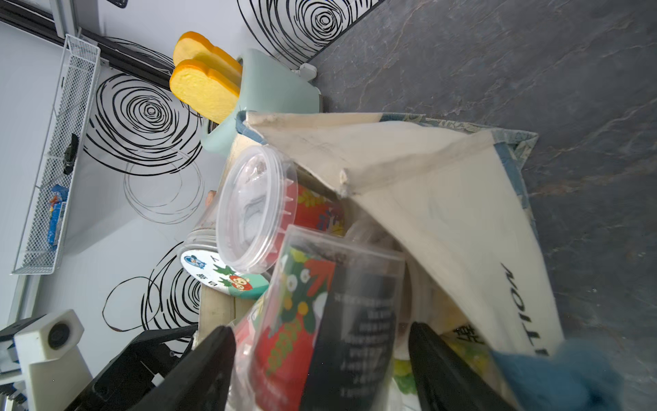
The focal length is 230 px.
| nearer to lens (the red-and-green label seen at 320,313 / point 153,131) | the red-and-green label seen at 320,313 |
| point 63,33 camera depth | 49.6 centimetres |
| point 497,45-point 193,53 closer to camera | point 497,45 |
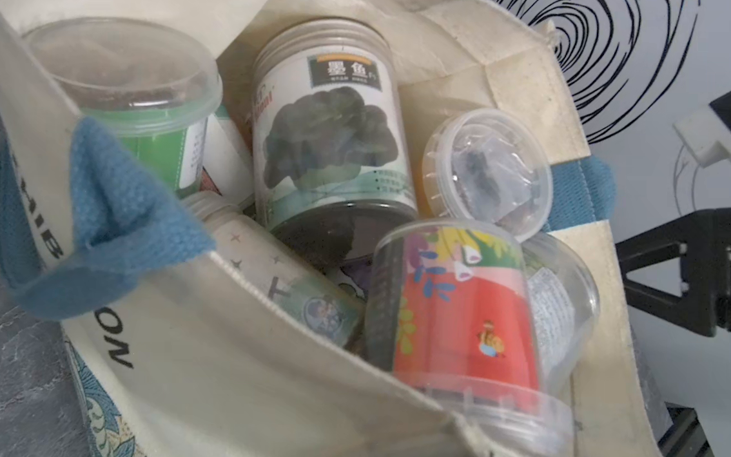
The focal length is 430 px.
| nearer to lens (the tall dark-label jar seen at 325,135 / the red-label jar seen at 460,315) | the red-label jar |
| point 124,167 camera depth | 7.8 centimetres |
| point 555,240-point 99,3 closer to camera | point 99,3 |
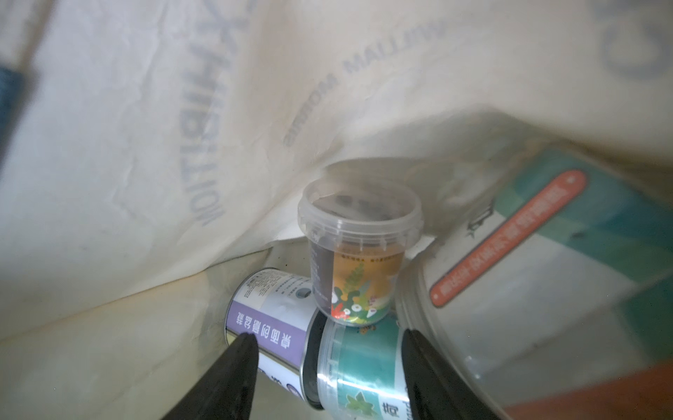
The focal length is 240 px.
| nearer to lens (point 227,309 / the orange label seen at 355,254) | the orange label seen at 355,254 |
| point 299,33 camera depth | 6.6 centimetres |
| point 228,291-point 143,174 closer to camera | point 143,174 |
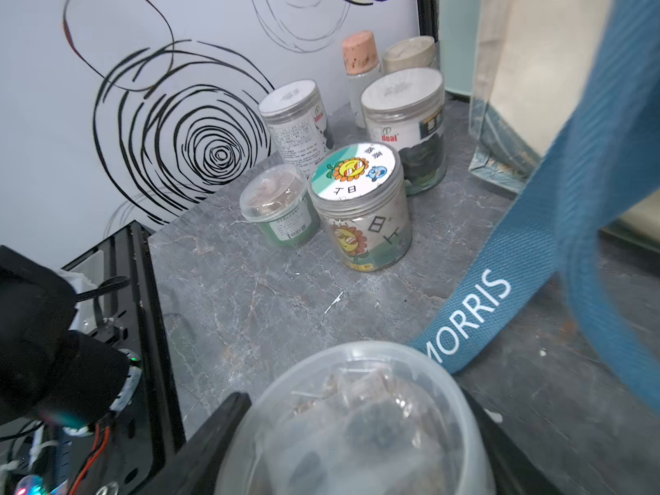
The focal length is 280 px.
| nearer to lens (the tabletop seen at 260,309 / point 202,443) | point 202,443 |
| point 507,401 camera depth | 17.3 centimetres |
| point 148,128-point 76,410 closer to camera | point 76,410 |
